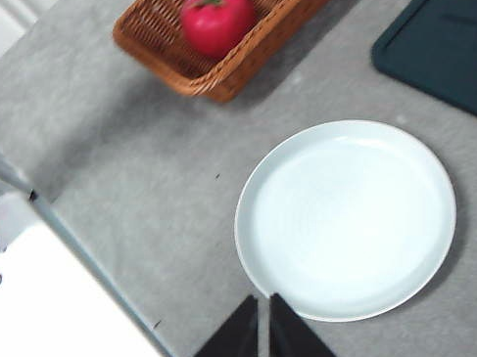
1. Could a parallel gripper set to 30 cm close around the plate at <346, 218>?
yep
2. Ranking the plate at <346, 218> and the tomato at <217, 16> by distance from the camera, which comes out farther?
tomato
